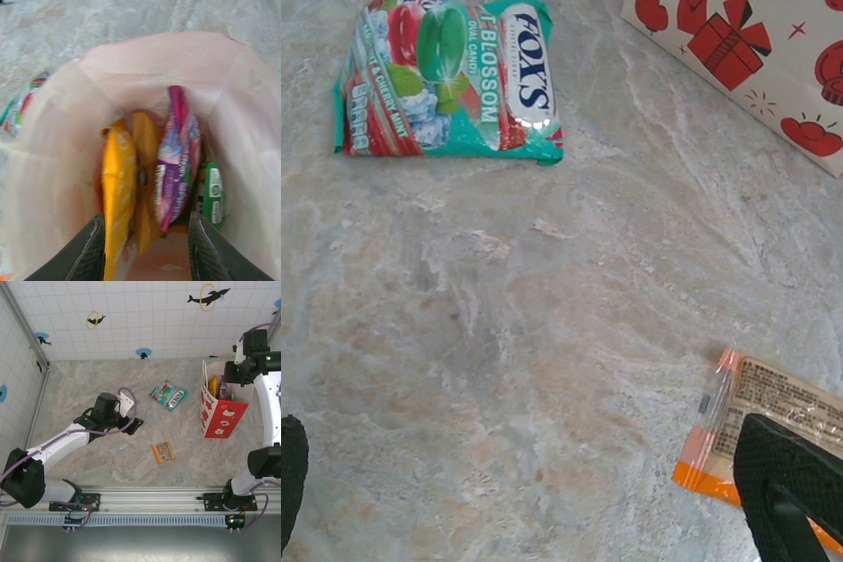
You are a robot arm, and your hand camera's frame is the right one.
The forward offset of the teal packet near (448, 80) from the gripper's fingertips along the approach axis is 24.3 centimeters.
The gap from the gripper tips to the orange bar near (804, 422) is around 20.2 centimeters.
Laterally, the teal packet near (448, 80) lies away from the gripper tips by 4.4 centimeters to the left.
